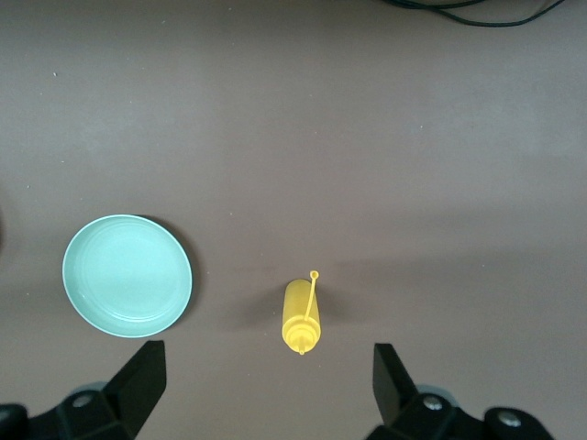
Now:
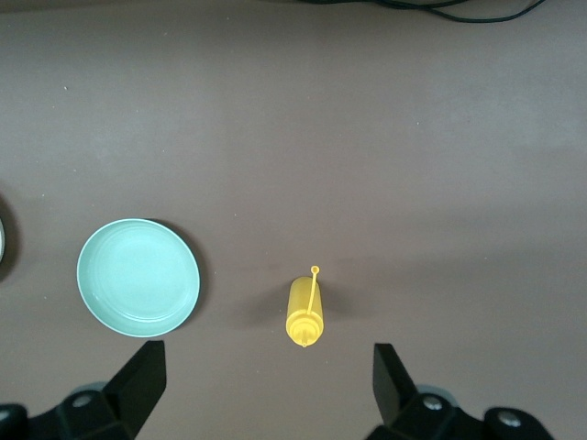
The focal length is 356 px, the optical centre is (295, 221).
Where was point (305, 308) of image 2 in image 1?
[303, 314]
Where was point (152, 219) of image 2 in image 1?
[144, 216]
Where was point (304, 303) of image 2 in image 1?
[302, 309]
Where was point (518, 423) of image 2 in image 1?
on the gripper
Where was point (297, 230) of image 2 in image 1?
[294, 231]
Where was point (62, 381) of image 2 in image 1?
[44, 381]
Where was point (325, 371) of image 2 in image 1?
[317, 375]
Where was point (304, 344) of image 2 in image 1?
[302, 351]
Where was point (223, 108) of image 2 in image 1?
[222, 103]
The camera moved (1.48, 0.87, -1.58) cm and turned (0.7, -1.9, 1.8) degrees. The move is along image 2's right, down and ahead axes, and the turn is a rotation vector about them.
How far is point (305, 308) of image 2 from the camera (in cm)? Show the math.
Match in image 1: (303, 314)
Lens distortion: small
With the camera's turn undone = (303, 314) rotated by (-0.7, 1.9, -1.8) degrees = (318, 318)
Shift in x = 318 - 305 = 13 px
Pixels from centre = 318 - 295 = 23 px
Depth = (focal length * move right - pixels from centre * move ahead) / shift = (356 * 1.48 - 23 * (-1.58)) / 13 = (526.88 - (-36.34)) / 13 = 563.22 / 13 = 43.3 cm
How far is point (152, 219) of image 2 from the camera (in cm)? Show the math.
Match in image 1: (144, 216)
Lens distortion: small
With the camera's turn undone = (144, 216) rotated by (-0.7, 1.9, -1.8) degrees = (158, 225)
Shift in x = 158 - 152 = 6 px, too small to triangulate
Estimated depth ~ 57.2 cm
